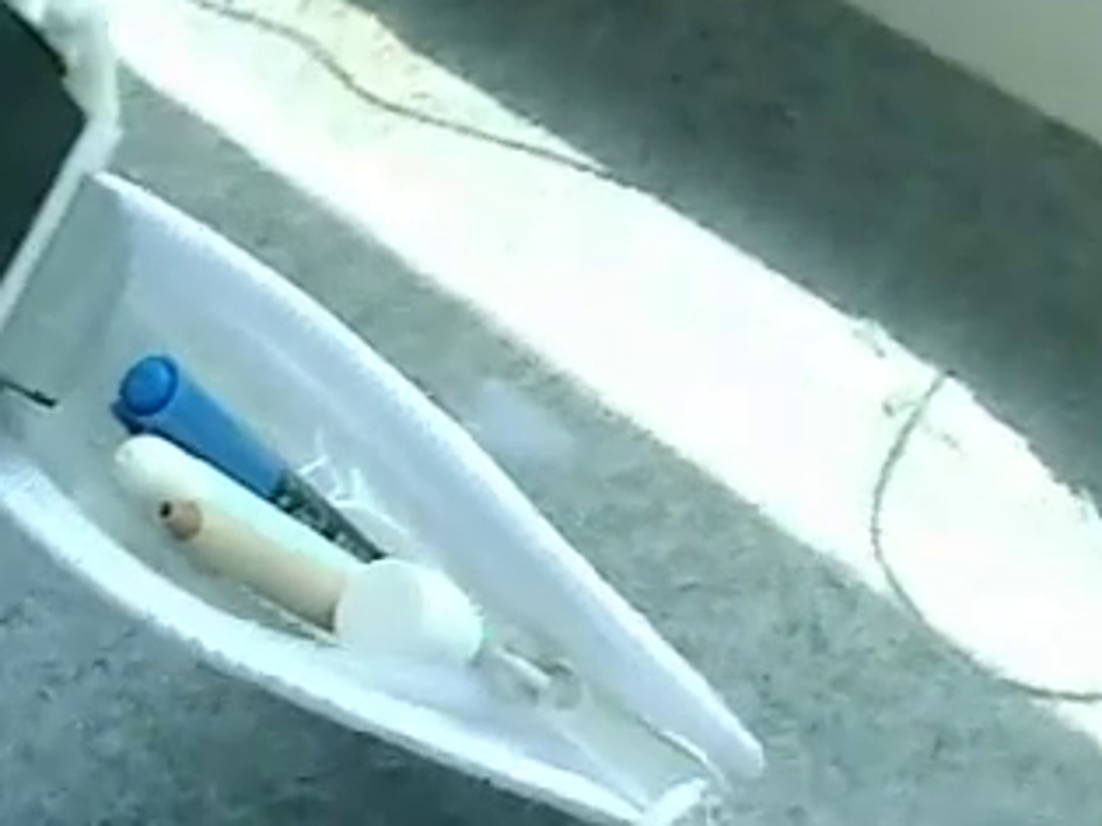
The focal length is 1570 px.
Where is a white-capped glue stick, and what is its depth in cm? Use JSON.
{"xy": [222, 540], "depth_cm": 19.9}
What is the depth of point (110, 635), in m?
0.385
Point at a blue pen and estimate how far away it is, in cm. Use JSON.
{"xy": [166, 407], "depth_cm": 20.0}
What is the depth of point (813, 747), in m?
0.383
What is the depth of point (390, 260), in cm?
44.6
